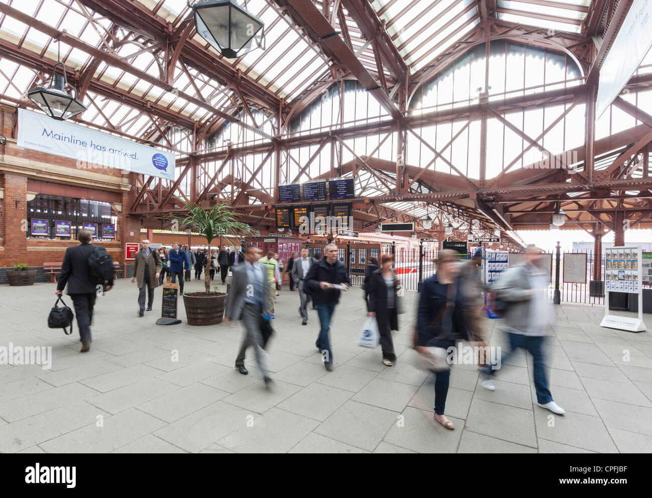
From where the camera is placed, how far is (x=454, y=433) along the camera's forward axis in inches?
113

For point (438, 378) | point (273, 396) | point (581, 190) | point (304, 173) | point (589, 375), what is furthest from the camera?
point (304, 173)

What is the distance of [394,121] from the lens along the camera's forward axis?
1190cm

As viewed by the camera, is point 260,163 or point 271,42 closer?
point 271,42

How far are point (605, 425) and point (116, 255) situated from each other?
63.7 ft

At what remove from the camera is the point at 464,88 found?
1130cm

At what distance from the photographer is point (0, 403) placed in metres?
3.20

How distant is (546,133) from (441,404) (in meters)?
10.1

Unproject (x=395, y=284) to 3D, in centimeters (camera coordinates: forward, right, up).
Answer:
(462, 100, -51)

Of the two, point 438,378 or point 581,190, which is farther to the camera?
point 581,190

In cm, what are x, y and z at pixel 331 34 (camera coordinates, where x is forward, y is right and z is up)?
(593, 11, 392)

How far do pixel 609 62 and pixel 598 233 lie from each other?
1624 centimetres

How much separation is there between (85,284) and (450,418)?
526cm

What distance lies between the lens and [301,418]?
305cm

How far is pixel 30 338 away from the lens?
5.50 metres

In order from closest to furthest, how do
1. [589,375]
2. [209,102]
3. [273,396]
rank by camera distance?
[273,396] → [589,375] → [209,102]

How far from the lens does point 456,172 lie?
35.4ft

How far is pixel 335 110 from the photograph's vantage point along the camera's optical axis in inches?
555

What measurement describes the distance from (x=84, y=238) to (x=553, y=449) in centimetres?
637

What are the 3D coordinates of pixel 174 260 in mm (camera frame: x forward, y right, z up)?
(9273, -4326, -316)

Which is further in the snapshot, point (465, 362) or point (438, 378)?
point (465, 362)

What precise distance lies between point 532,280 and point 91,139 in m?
10.7

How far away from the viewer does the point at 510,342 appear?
3.42 m
